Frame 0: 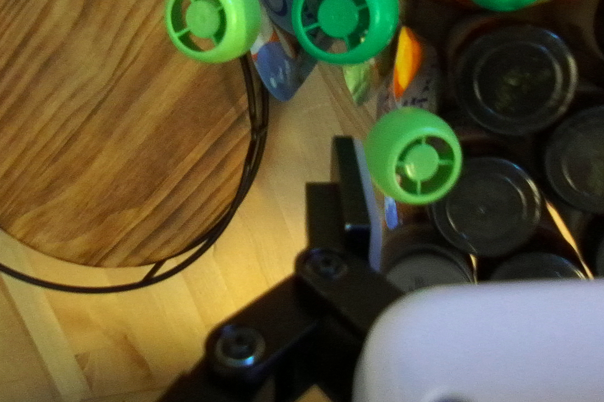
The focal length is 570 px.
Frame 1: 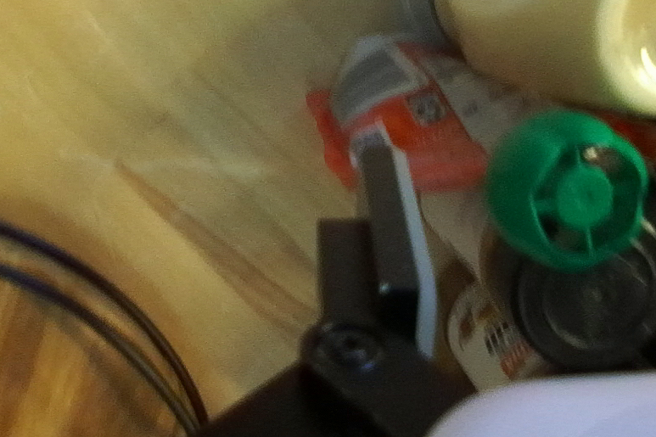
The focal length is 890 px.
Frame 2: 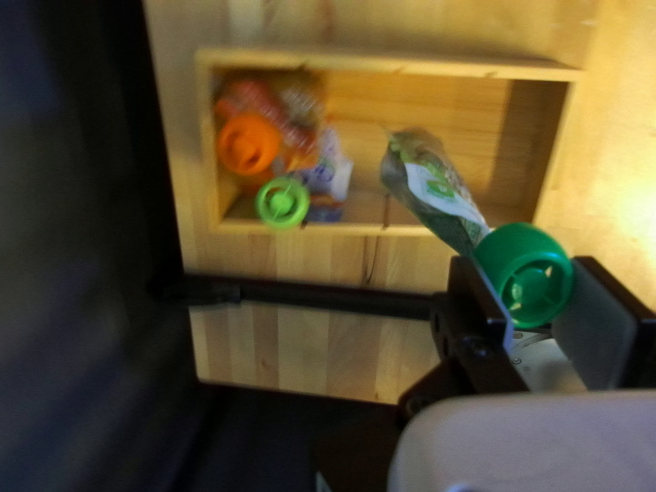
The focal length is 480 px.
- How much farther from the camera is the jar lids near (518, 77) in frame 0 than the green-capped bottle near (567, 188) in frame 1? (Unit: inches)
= 1.6
